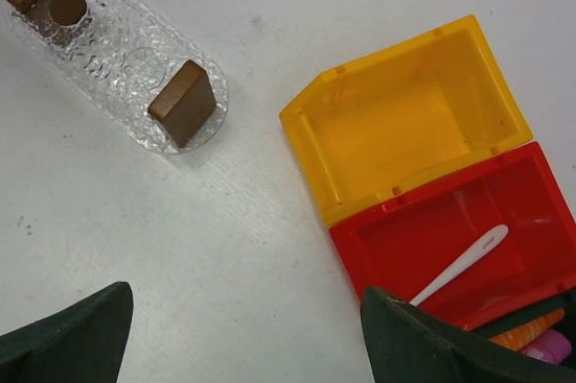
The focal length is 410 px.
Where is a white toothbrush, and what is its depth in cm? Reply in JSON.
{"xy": [486, 243], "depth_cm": 38.7}
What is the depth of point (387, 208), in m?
0.333
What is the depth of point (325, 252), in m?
0.411
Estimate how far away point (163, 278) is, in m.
0.415
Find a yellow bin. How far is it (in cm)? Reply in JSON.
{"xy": [393, 120], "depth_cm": 41.6}
